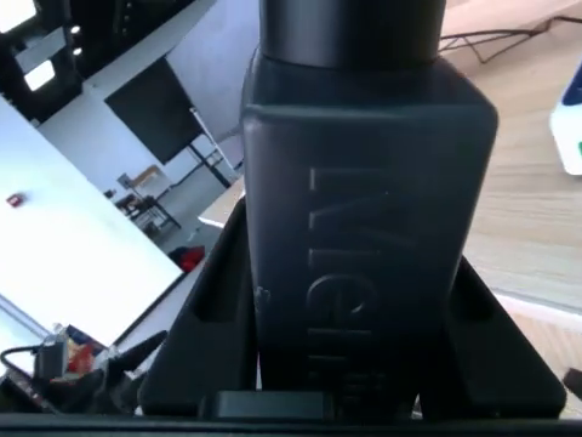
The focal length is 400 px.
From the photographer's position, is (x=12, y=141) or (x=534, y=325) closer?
(x=534, y=325)

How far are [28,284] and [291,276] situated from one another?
11.668 ft

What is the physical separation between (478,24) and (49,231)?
326.1 centimetres

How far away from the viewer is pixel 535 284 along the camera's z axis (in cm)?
26.9

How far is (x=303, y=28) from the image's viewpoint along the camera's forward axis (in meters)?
0.059

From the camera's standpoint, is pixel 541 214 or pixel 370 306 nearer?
pixel 370 306

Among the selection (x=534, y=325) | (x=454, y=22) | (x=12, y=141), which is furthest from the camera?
(x=12, y=141)

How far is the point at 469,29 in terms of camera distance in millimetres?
704

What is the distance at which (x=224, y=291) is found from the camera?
0.087m

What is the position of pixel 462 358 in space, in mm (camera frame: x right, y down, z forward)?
(31, 25, 71)

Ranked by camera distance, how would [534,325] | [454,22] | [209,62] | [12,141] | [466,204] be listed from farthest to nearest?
[12,141]
[209,62]
[454,22]
[534,325]
[466,204]

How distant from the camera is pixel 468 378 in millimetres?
68

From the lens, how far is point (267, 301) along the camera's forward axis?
0.240 ft

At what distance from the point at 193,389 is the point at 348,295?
0.031 m

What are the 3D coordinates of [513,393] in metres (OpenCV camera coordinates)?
(0.037, 0.029, 0.065)

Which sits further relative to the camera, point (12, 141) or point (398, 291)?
point (12, 141)

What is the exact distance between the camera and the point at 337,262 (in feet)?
0.221

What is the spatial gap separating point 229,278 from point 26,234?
350.5 centimetres

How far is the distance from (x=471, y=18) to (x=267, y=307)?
2.617 ft

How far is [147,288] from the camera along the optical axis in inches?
135.78

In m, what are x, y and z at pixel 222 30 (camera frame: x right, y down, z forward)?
(-0.177, -0.487, 1.031)

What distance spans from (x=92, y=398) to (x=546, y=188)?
507 mm

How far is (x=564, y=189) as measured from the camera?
30.9 cm
